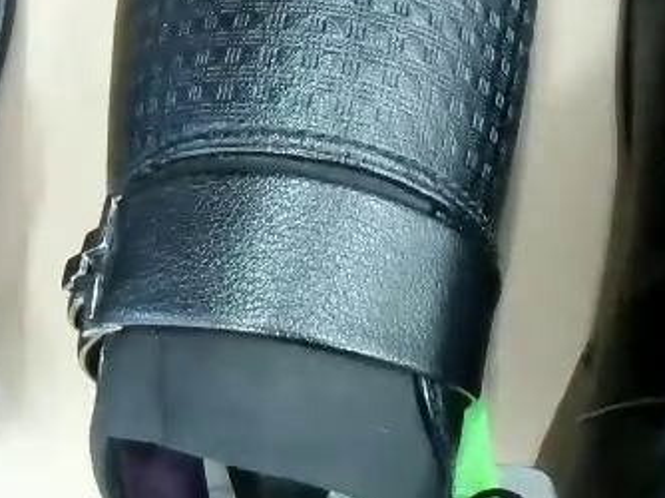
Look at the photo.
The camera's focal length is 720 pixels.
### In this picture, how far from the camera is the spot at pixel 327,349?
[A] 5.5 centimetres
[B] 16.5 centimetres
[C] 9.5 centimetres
C

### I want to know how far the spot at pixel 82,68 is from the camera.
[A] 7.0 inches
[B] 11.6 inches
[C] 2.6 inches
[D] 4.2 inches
A

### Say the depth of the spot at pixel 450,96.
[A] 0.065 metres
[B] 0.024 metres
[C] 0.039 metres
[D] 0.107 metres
D

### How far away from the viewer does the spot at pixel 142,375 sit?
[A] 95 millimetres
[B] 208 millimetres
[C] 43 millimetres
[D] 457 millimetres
A

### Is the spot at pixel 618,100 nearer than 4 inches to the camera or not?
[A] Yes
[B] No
B

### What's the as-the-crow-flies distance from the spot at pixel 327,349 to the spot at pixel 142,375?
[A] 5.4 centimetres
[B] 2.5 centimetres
B

